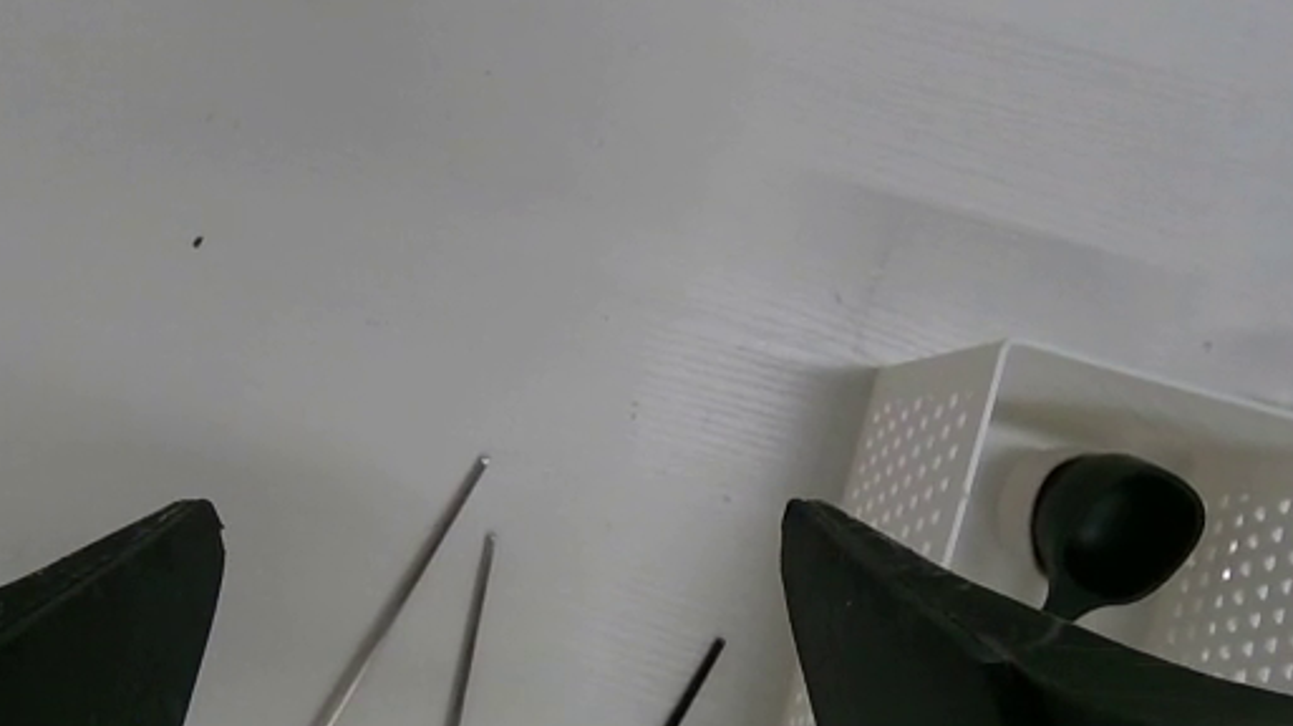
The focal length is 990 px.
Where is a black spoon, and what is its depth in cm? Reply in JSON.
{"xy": [1112, 528], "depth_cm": 30.5}
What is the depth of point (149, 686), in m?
0.12
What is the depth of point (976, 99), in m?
0.36
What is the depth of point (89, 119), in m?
0.37
